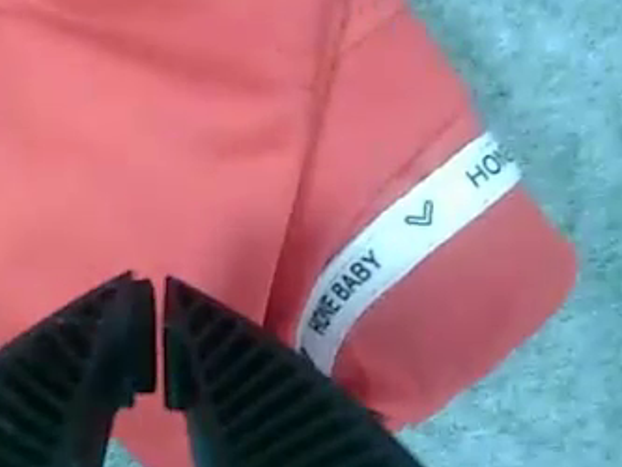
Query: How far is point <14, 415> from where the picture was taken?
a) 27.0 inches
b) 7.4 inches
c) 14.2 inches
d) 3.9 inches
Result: d)
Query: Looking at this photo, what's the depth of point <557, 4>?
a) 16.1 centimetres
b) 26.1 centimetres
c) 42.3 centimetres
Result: a)
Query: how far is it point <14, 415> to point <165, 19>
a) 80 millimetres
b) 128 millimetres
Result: a)
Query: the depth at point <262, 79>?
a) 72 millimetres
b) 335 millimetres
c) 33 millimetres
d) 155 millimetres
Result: d)
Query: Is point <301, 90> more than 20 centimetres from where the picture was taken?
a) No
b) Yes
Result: a)
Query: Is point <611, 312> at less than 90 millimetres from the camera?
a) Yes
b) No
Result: b)
